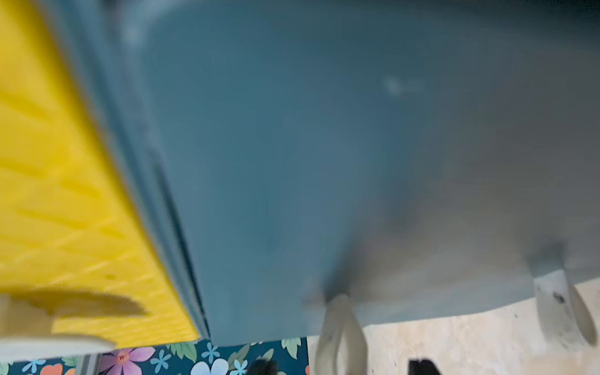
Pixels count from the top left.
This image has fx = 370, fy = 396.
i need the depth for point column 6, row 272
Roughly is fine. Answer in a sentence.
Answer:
The camera is separated from point column 6, row 272 by 77 mm.
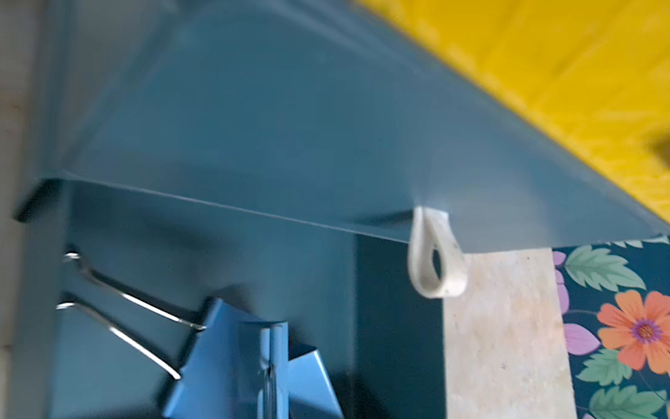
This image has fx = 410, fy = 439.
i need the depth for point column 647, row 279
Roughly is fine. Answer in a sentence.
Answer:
The camera is separated from point column 647, row 279 by 537 mm.
